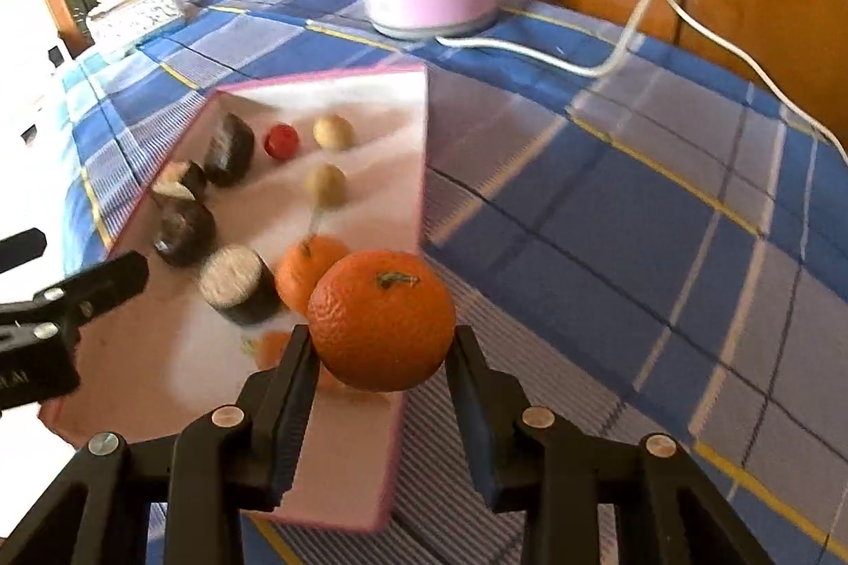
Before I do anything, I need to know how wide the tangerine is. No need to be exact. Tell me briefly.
About 36 mm, judging by the image.
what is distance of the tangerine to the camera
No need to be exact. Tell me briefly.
98 mm, roughly.
